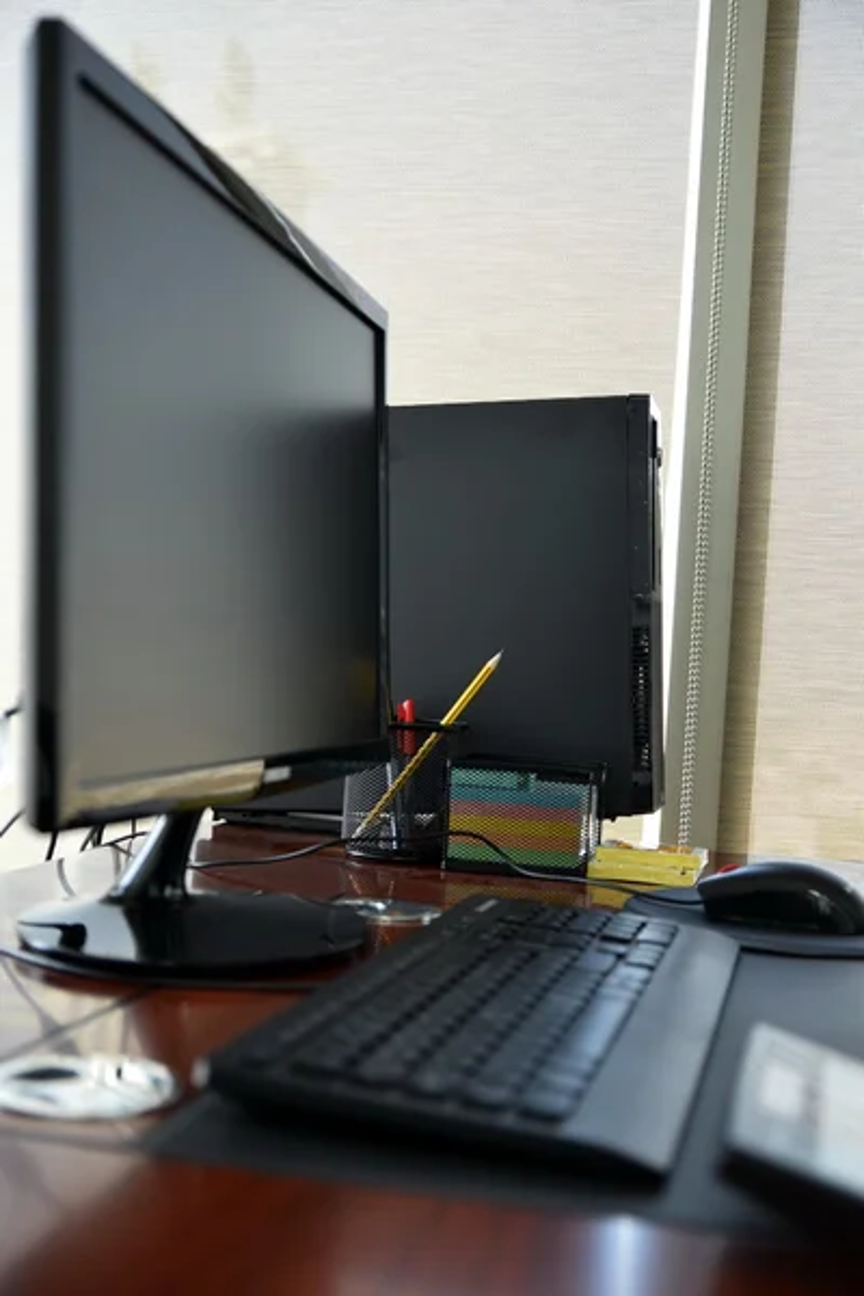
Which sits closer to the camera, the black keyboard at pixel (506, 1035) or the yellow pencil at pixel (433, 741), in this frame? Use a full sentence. Looking at the black keyboard at pixel (506, 1035) and the yellow pencil at pixel (433, 741), what sits nearer the lens is the black keyboard.
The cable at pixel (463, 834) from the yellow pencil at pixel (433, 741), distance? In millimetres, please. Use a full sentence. In the real scene, the cable at pixel (463, 834) and the yellow pencil at pixel (433, 741) are separated by 71 millimetres, point to point.
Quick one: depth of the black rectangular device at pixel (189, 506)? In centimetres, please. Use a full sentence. The black rectangular device at pixel (189, 506) sits 109.2 centimetres from the camera.
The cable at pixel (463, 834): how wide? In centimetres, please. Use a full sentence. Side to side, the width of the cable at pixel (463, 834) is about 0.4 centimetres.
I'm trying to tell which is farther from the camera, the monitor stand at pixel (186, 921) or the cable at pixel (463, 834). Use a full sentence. For the monitor stand at pixel (186, 921) versus the cable at pixel (463, 834), the deeper object is the cable.
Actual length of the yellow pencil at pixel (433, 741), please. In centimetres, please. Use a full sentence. From one end to the other, the yellow pencil at pixel (433, 741) is roughly 16.7 centimetres.
